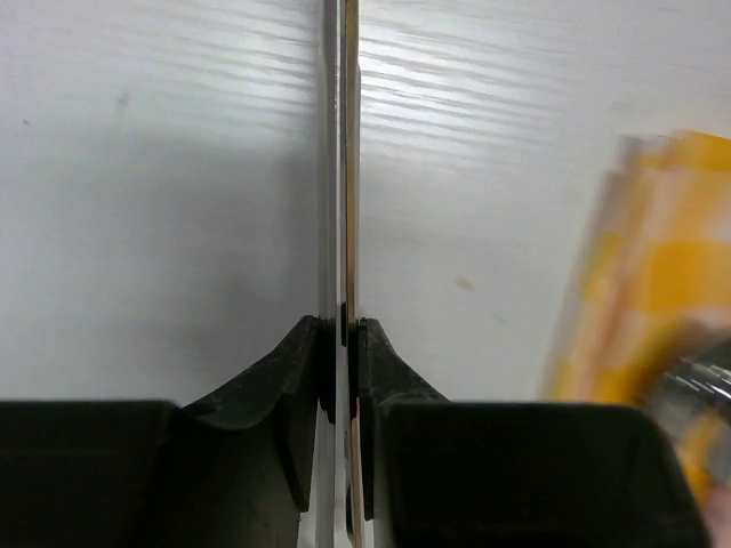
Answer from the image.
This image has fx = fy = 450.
measured depth of the spot at (452, 385): 21 cm.
the spot at (465, 85) depth estimate: 18 cm.
estimated depth of the spot at (527, 148): 19 cm.
distance camera to the spot at (327, 212): 18 cm.
